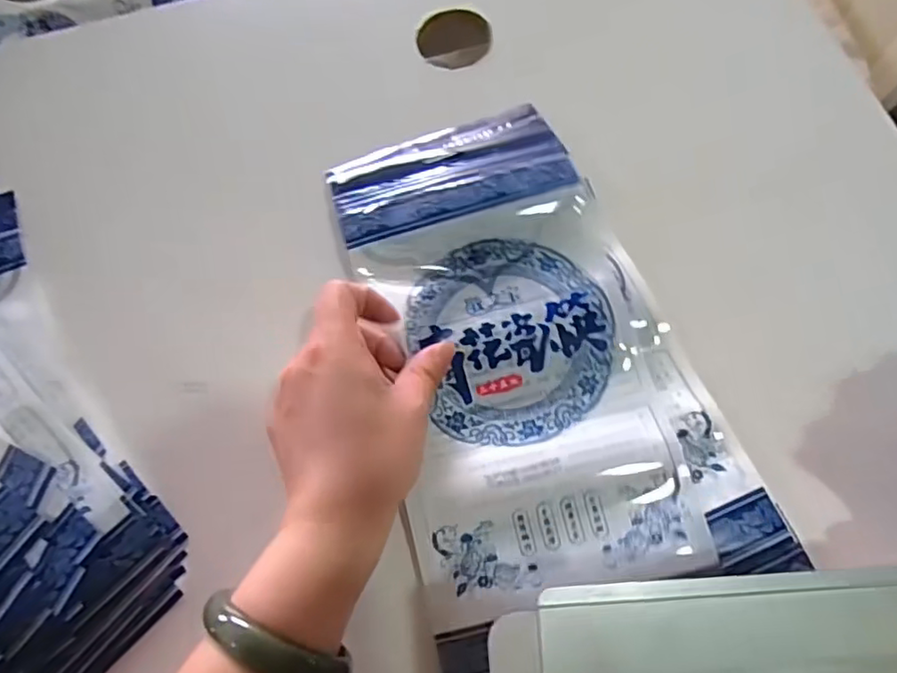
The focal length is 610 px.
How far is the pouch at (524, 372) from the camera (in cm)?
35.6
